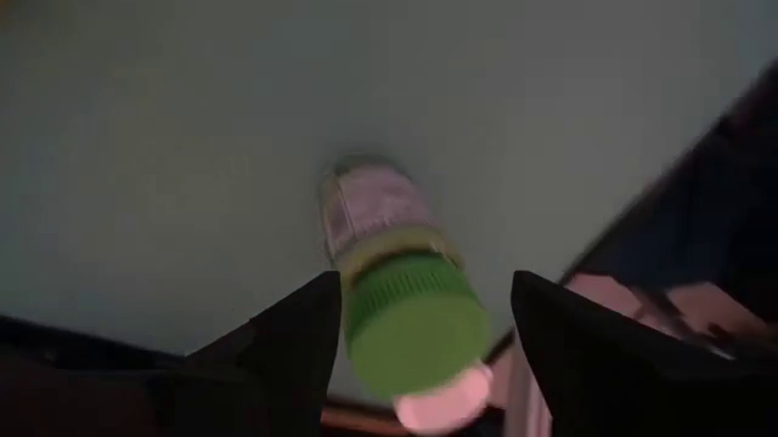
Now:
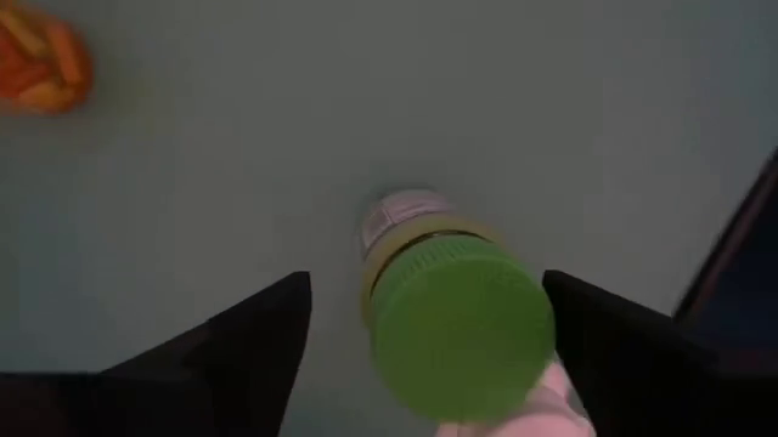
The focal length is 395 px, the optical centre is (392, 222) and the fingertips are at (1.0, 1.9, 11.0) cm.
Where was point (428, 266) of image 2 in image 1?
[406, 299]
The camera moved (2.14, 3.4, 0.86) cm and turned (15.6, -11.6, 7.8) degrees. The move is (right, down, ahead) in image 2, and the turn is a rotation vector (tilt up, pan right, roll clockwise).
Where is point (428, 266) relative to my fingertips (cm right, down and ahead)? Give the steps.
Match in image 1: (406, 299)
Lens distortion: small
Without the rotation = (406, 299) rotated by (-15.6, 11.6, -7.8) degrees = (513, 416)
Shift in y = 416 − 266 = 150 px
Pixels from centre = 416 − 222 = 194 px
Depth = (focal length × move down − pixels from centre × move ahead) ÷ shift = (395 × 3.4 − 194 × 0.86) ÷ 150 = (1343 − 166.84) ÷ 150 = 1176.16 ÷ 150 = 7.8 cm
Right of the camera = (x − centre x) × depth ÷ focal length = (428 − 392) × 7.8 ÷ 395 = 0.7 cm
Down from the camera = (y − centre y) × depth ÷ focal length = (266 − 222) × 7.8 ÷ 395 = 0.9 cm
From the fingertips = (right, down, depth) − fingertips = (0.7, 0.9, 7.8) − (1.0, 1.9, 11.0) = (-0.3, -1.0, -3.2) cm
Between the fingers? no
